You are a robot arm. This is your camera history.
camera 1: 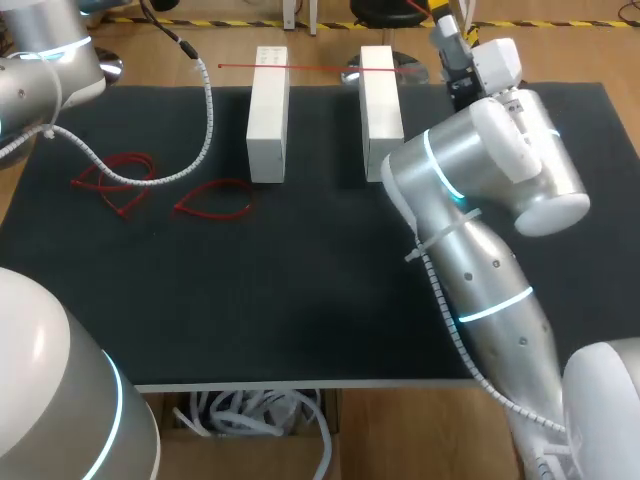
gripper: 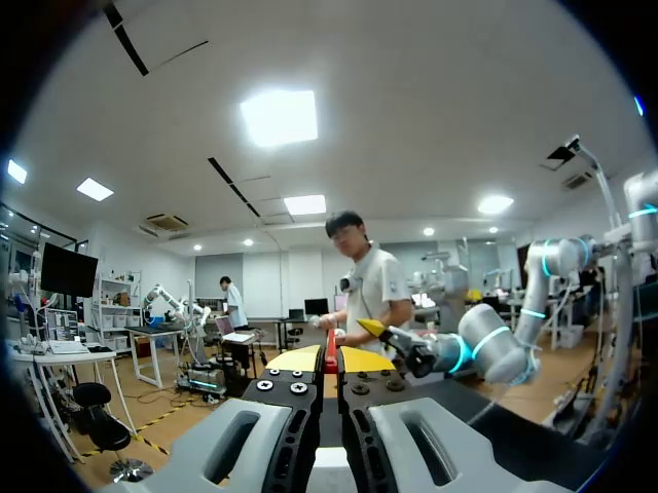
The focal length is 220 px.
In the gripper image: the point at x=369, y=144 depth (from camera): 6.7 feet
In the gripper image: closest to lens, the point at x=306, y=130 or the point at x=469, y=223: the point at x=306, y=130
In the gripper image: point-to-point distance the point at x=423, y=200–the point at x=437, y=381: 10.6 feet
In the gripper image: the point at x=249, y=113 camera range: 4.5 feet
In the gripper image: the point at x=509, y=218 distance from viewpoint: 14.3 feet
